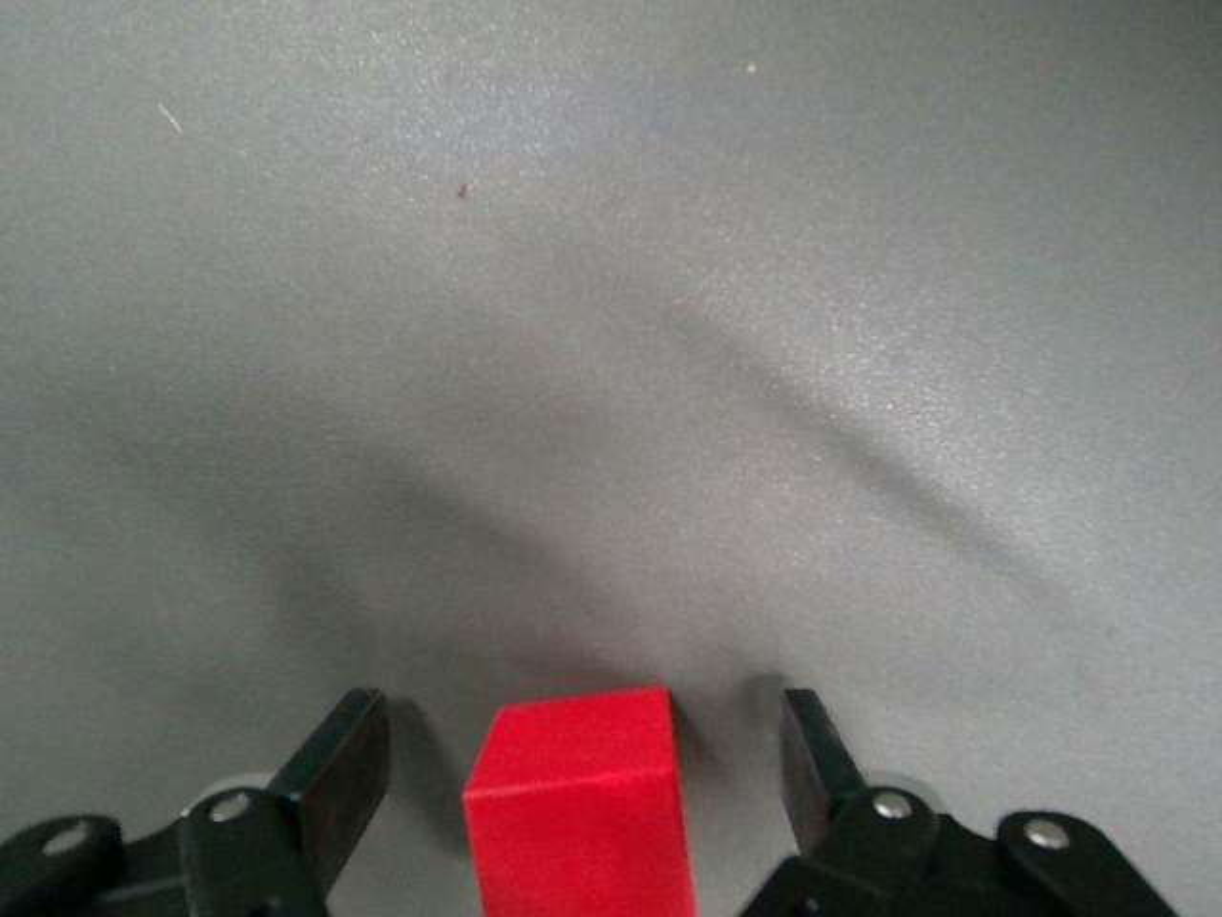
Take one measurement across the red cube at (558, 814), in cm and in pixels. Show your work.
True size ≈ 3.5 cm
Endpoints: (467, 826), (681, 800)
Apparent size = √((681 − 467)² + (826 − 800)²) = 216 px
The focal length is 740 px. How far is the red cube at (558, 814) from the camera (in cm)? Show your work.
Depth = focal length × true size ÷ apparent size = 740 × 3.5 ÷ 216 = 12.0 cm
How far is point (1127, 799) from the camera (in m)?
0.15
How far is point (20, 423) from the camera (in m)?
0.15
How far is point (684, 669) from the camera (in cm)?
15.2
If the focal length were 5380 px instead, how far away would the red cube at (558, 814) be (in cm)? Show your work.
Depth = focal length × true size ÷ apparent size = 5380 × 3.5 ÷ 216 = 87.2 cm
